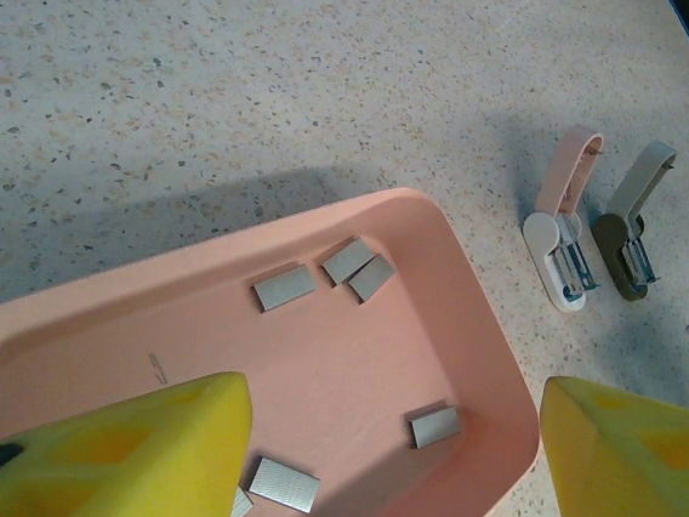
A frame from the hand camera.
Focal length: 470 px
Q: The stapler near [564, 234] closer than 110 millimeters to the fingertips? Format: JSON
A: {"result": false}
Q: Work out how far the gripper fingertips are from the tray near [488, 344]. Report lengths in millimeters. Format: JSON
A: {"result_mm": 131}
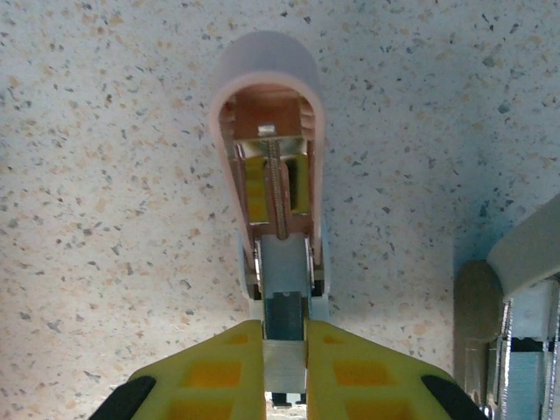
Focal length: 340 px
Q: The opened stapler near [269, 167] closer than 70 millimeters to the fingertips? Format: JSON
A: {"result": true}
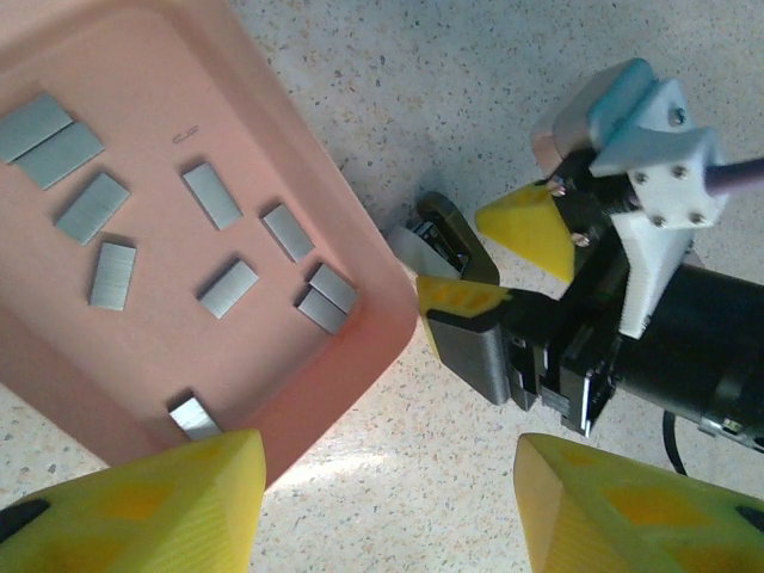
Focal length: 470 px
Q: The pink tray near [359, 358] closer than 60 millimeters to the fingertips? Format: JSON
A: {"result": false}
